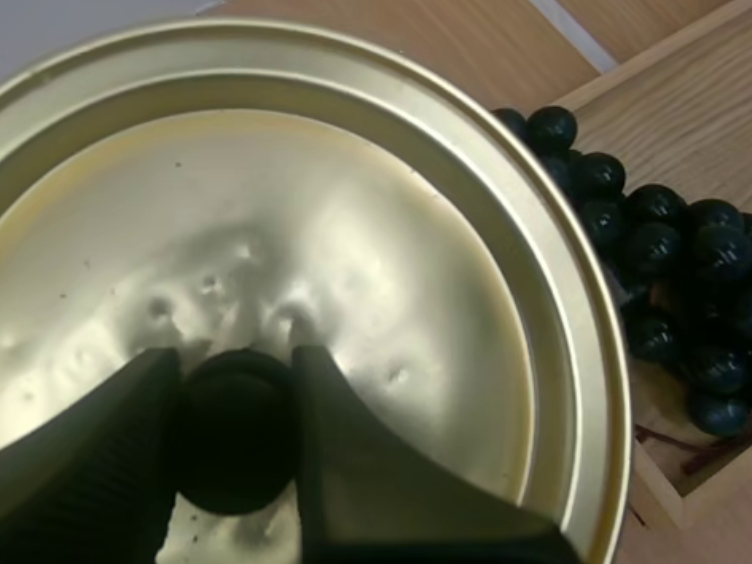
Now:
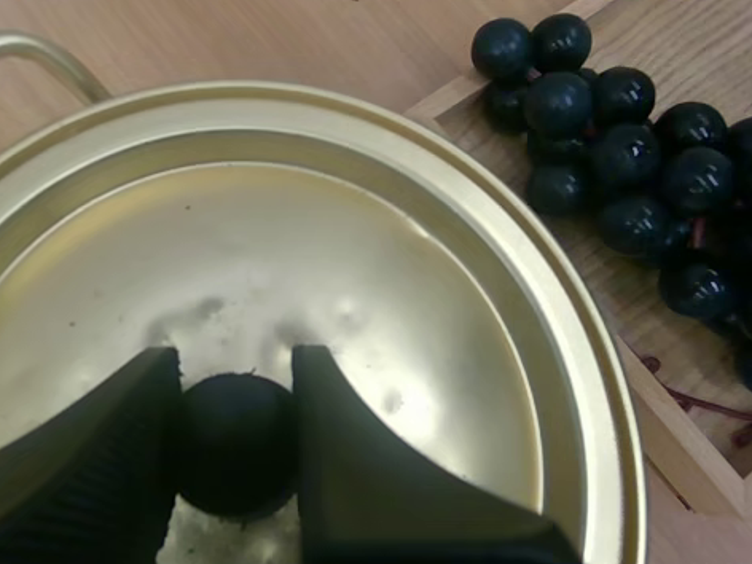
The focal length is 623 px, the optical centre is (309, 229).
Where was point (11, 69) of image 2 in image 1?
hidden
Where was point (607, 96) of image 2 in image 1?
[585, 176]
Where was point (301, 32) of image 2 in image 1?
hidden
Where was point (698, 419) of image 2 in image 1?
[651, 449]
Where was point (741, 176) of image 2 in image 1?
[687, 248]
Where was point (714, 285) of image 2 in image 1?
[664, 336]
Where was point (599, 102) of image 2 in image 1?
[578, 180]
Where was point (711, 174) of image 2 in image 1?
[663, 245]
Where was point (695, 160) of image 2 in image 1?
[651, 232]
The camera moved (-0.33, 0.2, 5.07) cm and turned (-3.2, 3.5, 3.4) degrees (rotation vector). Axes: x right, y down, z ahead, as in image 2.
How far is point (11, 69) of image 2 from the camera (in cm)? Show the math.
In image 1: hidden, so can't triangulate
Depth ≈ 24.2 cm
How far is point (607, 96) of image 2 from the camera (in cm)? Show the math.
In image 1: (585, 176)
Lens distortion: small
With the camera's turn undone = (585, 176) rotated by (3.2, -3.5, -3.4) degrees = (538, 128)
Shift in x = 538 − 607 = -69 px
Pixels from centre = 538 − 309 = 229 px
Depth = (focal length × move right − pixels from centre × move ahead) / shift = (623 × (-0.33) − 229 × 5.07) / (-69) = (-205.59 − 1161.03) / (-69) = -1366.62 / (-69) = 19.8 cm
